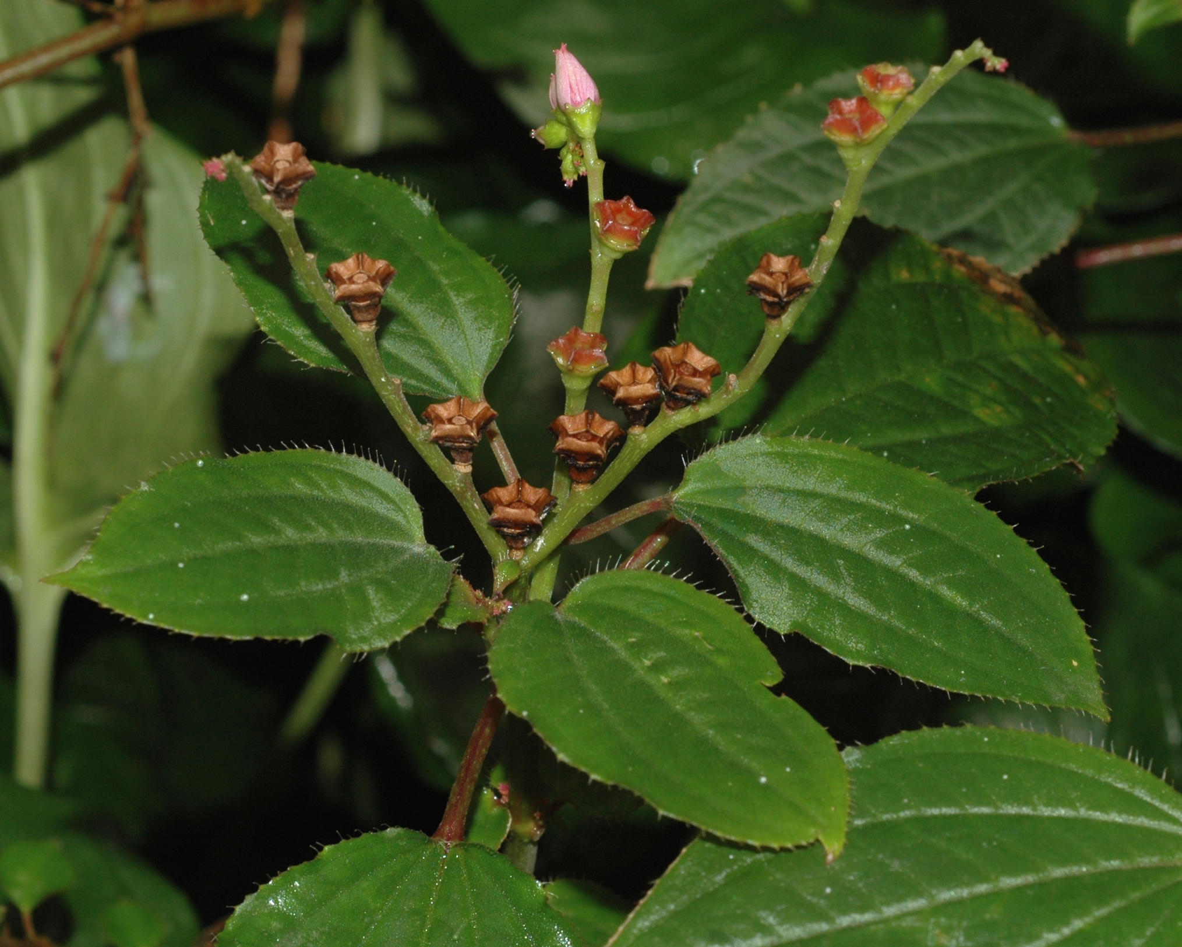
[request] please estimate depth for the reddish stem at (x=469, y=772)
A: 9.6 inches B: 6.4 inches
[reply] B
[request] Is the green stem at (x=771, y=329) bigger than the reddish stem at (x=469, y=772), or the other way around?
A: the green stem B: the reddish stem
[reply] A
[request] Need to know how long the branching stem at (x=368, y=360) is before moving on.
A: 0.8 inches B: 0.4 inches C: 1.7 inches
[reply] C
